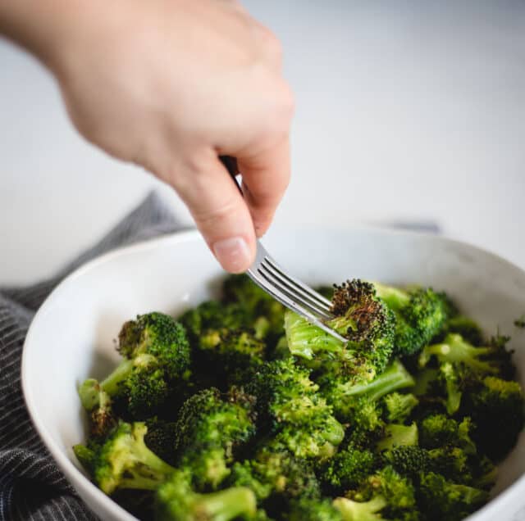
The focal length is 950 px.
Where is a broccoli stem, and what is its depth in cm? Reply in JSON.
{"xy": [384, 382], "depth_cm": 48.8}
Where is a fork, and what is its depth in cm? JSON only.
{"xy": [285, 280], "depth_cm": 48.3}
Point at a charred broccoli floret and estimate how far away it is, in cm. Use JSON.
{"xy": [140, 371], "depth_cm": 47.7}
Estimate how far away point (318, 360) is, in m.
0.48
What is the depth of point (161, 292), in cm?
55.8
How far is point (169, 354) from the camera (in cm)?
48.9
